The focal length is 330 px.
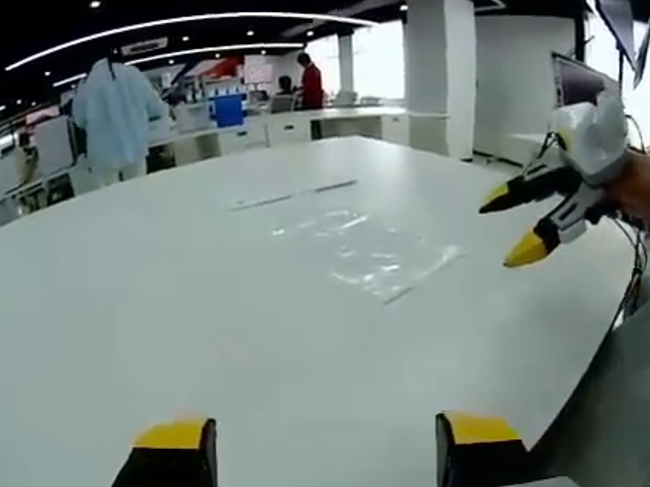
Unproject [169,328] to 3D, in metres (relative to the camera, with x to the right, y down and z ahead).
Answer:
(-0.158, 0.084, 0.292)

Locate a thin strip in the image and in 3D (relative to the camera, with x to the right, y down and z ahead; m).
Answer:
(273, 201), at (-0.099, -0.082, 0.618)

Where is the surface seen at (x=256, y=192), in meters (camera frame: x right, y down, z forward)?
(-0.146, -0.112, 0.682)

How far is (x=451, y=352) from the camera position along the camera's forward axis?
253 mm

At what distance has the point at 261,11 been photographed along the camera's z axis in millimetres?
4503

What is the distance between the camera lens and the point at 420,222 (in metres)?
0.506

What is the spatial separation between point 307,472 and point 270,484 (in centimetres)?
2.5

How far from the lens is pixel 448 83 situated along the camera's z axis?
359.3 cm

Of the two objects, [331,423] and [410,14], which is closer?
[331,423]

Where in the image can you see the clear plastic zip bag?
(371, 248)

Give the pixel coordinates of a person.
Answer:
(117, 115)

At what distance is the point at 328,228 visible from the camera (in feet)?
1.610

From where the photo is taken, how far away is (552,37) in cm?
282.7

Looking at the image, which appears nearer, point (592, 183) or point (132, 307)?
point (592, 183)

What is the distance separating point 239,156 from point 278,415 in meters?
1.003

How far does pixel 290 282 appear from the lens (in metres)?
0.362

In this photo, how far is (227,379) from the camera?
23.6 cm

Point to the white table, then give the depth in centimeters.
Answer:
[98,330], 28.5 centimeters

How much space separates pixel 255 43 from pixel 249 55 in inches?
16.15

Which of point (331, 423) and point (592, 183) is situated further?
point (592, 183)

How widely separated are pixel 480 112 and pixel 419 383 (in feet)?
16.715
